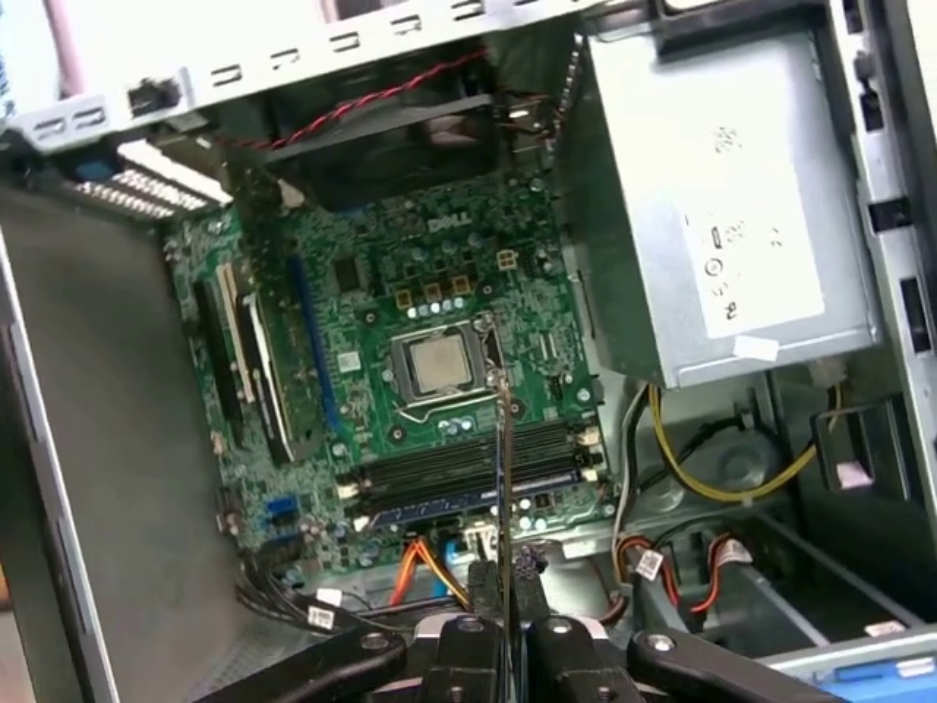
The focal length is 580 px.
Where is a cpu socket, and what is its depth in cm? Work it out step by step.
Pixel: (441, 362)
Edges: (396, 375), (500, 351)
Size in pixels = √((500 − 396)² + (375 − 351)²) = 107 px
Physical size ≈ 6.6 cm
Distance = focal length × physical size ÷ size in pixels = 580 × 6.6 ÷ 107 = 35.8 cm
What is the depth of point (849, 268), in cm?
20.8
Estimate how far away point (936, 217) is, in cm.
19.3
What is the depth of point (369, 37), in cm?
20.1
